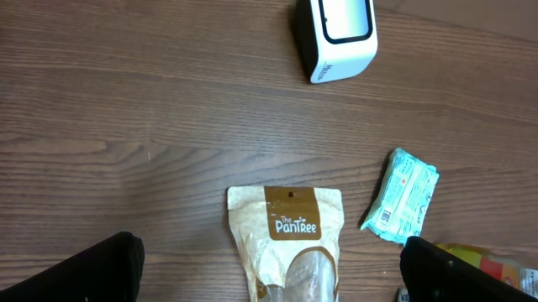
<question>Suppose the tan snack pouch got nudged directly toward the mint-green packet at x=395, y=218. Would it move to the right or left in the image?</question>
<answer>right</answer>
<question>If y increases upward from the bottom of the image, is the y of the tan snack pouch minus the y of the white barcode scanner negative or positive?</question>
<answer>negative</answer>
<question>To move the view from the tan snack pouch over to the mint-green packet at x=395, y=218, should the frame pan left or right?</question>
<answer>right</answer>
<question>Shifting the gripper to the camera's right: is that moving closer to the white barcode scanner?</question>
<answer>yes</answer>
